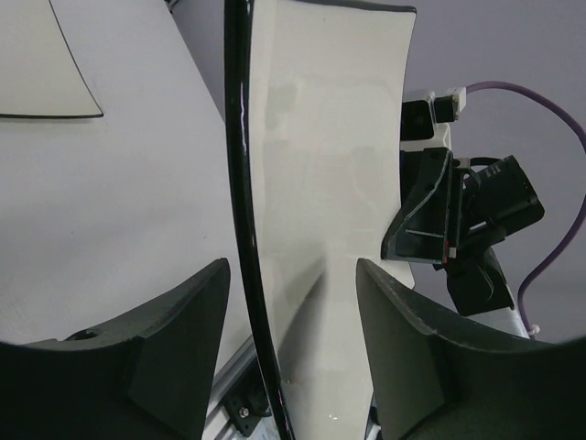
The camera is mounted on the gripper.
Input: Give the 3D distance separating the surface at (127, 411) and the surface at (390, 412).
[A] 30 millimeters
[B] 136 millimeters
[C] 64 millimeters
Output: C
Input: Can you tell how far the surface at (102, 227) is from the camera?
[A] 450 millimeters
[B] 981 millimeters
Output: A
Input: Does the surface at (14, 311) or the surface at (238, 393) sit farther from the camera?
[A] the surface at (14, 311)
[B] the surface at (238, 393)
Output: B
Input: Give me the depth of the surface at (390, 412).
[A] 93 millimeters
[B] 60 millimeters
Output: A
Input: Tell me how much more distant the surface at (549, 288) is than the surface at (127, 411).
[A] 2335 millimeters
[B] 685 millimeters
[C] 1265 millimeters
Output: B
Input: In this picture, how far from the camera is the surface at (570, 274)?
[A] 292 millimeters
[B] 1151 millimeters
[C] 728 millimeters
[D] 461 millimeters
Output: C
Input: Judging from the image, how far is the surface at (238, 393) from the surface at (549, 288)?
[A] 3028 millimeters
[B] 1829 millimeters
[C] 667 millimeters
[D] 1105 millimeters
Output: C
